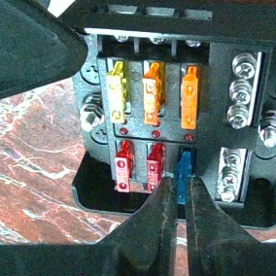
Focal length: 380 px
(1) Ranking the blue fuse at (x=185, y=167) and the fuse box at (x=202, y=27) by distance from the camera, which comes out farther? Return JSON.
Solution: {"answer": "blue fuse"}
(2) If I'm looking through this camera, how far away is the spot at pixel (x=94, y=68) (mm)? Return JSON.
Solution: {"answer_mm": 147}
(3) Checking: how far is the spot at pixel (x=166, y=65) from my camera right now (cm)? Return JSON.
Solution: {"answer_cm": 12.5}
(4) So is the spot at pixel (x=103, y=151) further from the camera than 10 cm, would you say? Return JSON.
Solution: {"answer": true}
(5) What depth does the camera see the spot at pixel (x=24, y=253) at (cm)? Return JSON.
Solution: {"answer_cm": 3.6}
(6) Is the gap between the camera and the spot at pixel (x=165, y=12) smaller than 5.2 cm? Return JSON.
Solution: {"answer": false}
